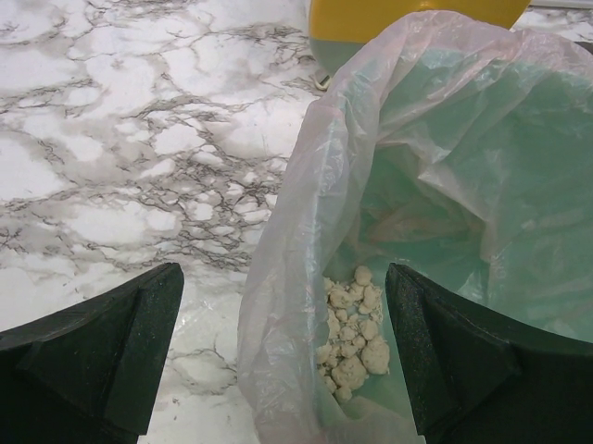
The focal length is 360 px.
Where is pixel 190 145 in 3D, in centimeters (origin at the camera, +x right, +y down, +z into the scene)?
(-12.9, -9.6, 42.8)

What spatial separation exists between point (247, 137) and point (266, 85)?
84 millimetres

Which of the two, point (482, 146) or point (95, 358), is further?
point (482, 146)

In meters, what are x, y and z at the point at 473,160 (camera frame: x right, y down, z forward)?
(0.115, -0.044, 0.240)

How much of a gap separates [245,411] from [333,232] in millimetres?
266

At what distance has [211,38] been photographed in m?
0.487

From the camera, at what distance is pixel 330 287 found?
0.365m

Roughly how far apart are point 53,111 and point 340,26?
340mm

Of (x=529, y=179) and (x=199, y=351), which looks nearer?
(x=529, y=179)

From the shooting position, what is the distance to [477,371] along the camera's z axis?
0.075 metres

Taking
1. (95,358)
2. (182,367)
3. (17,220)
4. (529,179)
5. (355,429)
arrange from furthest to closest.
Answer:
(17,220) > (182,367) > (529,179) > (355,429) > (95,358)

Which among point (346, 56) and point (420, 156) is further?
point (346, 56)

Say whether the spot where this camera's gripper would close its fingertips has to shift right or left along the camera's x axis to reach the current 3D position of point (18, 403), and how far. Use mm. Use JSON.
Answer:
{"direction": "left", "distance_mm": 43}

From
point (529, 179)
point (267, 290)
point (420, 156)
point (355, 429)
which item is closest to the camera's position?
point (355, 429)

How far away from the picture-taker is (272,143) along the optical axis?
447 mm

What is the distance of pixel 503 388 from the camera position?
6.6cm

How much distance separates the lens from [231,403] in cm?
34.3

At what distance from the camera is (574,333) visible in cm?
23.9

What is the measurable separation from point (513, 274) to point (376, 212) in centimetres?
12.5

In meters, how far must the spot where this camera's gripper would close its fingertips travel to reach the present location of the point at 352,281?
0.247

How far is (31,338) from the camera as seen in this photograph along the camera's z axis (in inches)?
2.90

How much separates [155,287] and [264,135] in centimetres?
35.3

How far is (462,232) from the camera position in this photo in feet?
1.052

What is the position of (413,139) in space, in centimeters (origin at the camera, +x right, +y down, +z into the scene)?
(6.6, -5.1, 21.0)

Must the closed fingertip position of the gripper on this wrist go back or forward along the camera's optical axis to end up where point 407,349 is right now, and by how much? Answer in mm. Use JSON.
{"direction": "back", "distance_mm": 25}

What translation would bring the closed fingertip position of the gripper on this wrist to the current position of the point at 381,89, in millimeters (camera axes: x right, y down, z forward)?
(44, -82, 17)

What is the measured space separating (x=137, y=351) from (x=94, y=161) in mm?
364
